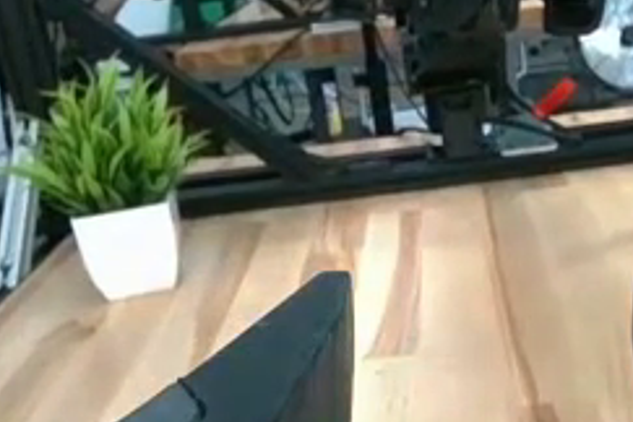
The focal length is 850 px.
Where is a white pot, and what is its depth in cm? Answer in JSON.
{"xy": [128, 240], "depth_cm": 59.4}
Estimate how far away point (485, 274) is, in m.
0.57
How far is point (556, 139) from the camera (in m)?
0.77
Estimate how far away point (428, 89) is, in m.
0.74
